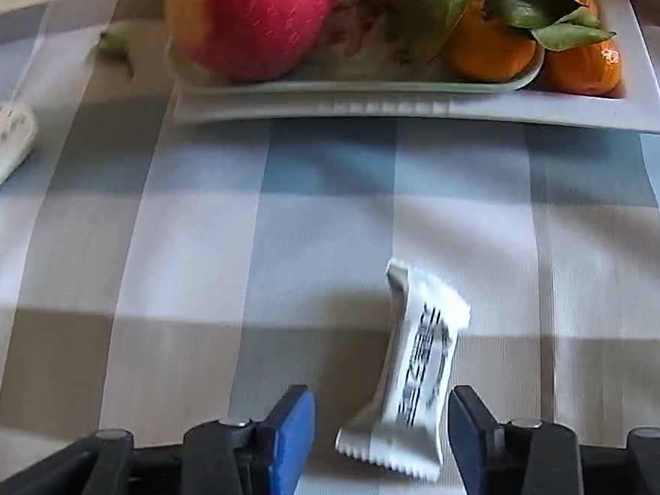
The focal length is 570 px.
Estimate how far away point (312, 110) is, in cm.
26.0
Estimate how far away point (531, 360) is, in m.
0.232
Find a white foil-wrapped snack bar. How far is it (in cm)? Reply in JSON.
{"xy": [415, 378], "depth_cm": 20.9}
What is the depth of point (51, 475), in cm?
7.4
